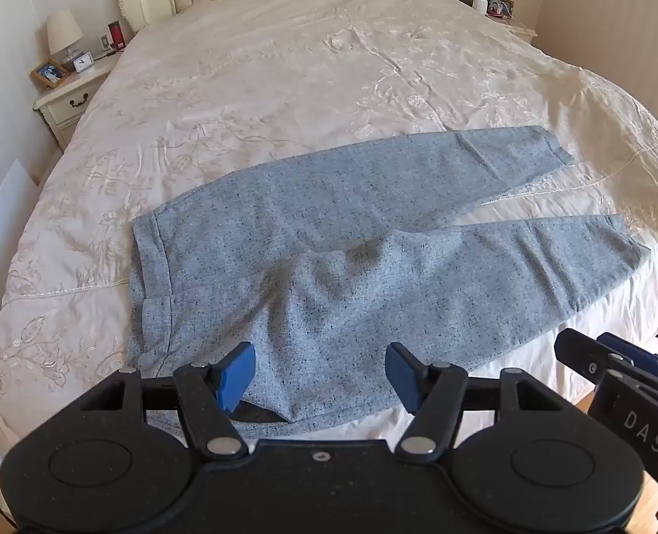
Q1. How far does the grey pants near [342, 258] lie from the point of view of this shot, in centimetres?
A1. 37.3 centimeters

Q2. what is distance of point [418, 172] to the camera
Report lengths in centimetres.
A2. 48.9 centimeters

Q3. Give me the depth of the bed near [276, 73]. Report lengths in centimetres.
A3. 70.1 centimeters

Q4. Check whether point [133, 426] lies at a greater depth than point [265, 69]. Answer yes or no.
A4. no

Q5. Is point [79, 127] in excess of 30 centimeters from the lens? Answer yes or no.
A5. yes

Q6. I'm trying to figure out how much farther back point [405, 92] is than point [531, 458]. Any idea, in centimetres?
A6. 59.9 centimeters

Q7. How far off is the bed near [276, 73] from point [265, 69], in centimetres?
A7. 4.9 centimeters

